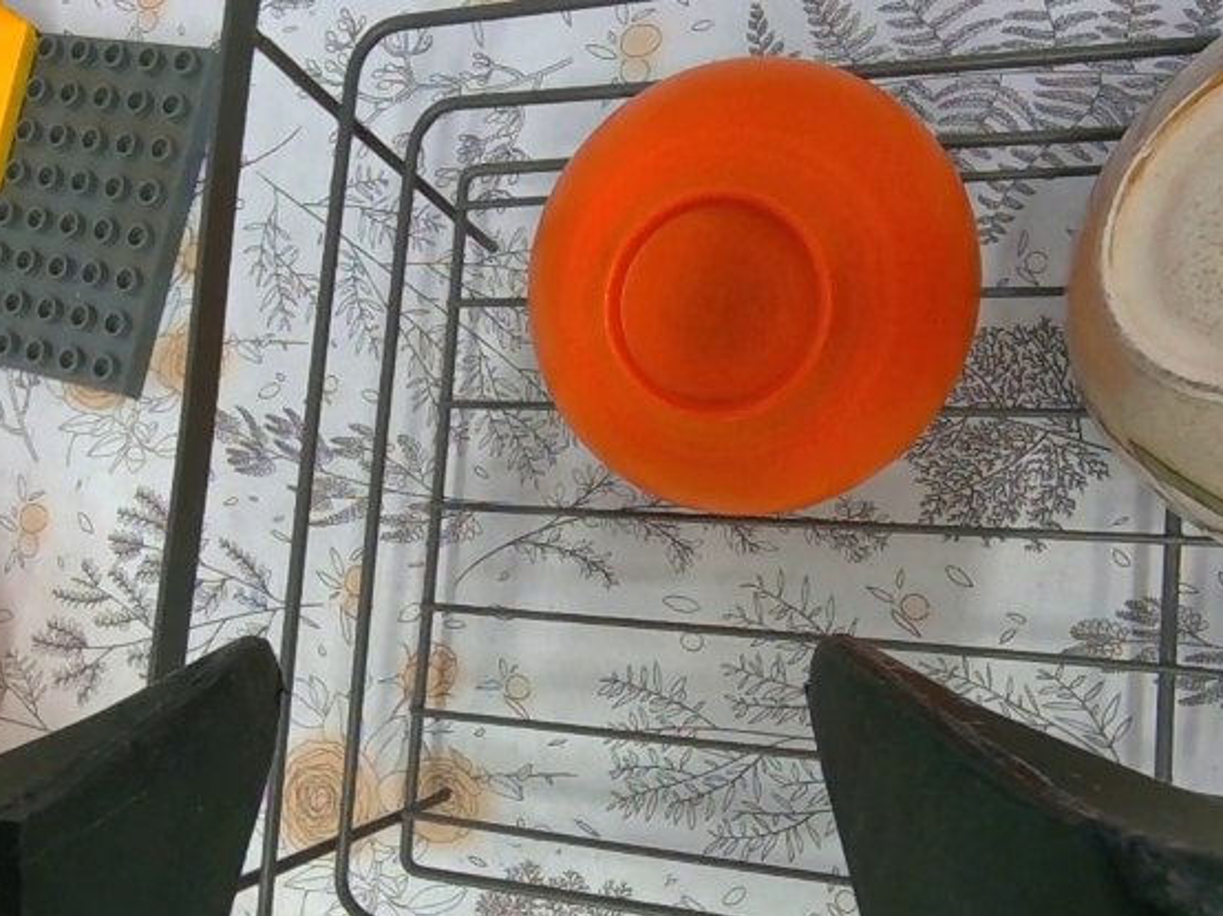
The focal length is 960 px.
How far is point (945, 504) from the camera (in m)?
0.262
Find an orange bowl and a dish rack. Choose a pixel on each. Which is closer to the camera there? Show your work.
Orange bowl: at (756, 252), depth ≈ 19.4 cm
Dish rack: at (477, 204), depth ≈ 28.3 cm
Compare the depths: 19.4 < 28.3
Closer to the camera: orange bowl
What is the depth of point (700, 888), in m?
0.274
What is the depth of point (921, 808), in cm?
10.5
